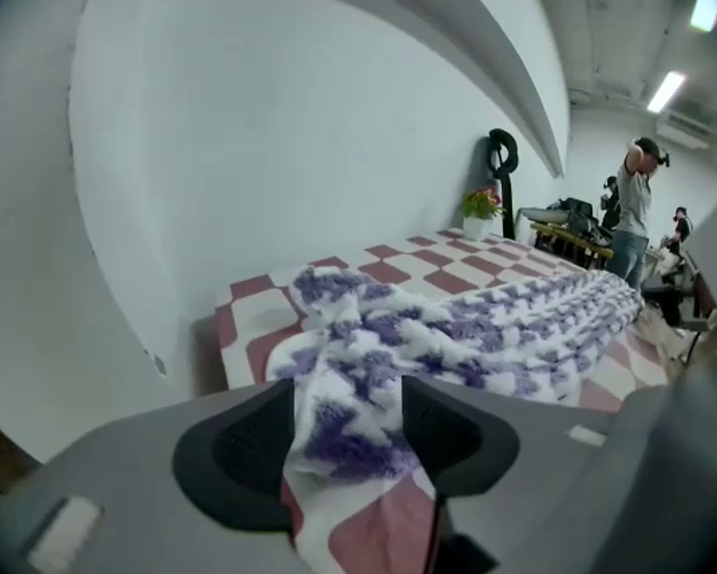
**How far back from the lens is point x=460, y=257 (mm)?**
It's 425 mm away.

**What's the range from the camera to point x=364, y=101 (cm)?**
Estimated at 34.4 cm.

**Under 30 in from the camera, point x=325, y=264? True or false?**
true

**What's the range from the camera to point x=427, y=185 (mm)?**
Point x=427, y=185 sits about 573 mm away.

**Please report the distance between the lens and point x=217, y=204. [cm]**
Point x=217, y=204 sits about 28.2 cm away.

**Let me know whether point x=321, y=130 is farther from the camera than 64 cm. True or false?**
false

